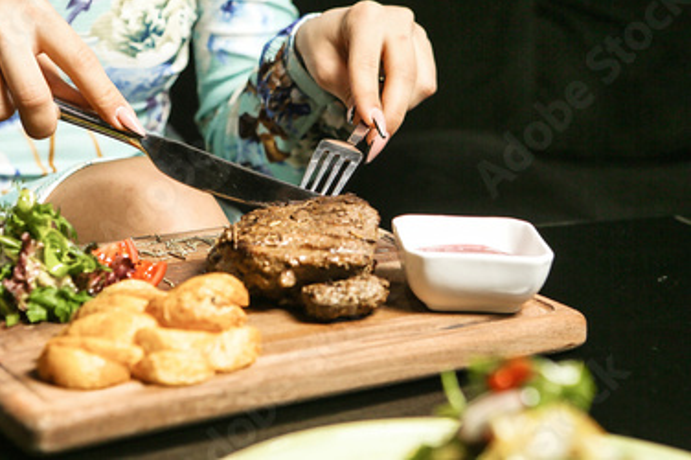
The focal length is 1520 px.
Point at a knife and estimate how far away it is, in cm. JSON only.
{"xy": [193, 164], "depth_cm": 85.7}
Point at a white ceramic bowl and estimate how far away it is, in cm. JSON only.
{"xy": [473, 262], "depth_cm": 76.7}
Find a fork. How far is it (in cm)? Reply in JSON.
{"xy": [335, 162], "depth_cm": 92.7}
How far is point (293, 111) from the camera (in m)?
1.066
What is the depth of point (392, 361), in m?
0.721
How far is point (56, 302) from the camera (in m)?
0.753
